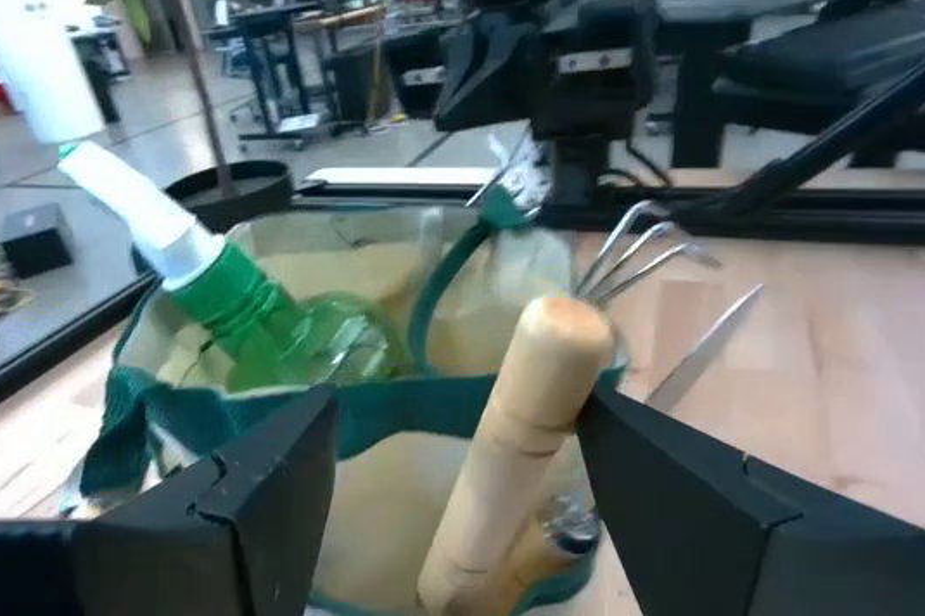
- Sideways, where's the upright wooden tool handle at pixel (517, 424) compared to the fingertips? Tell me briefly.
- Roughly 0.9 cm right for the upright wooden tool handle at pixel (517, 424).
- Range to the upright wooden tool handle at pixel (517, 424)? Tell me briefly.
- About 10.1 cm from the camera.
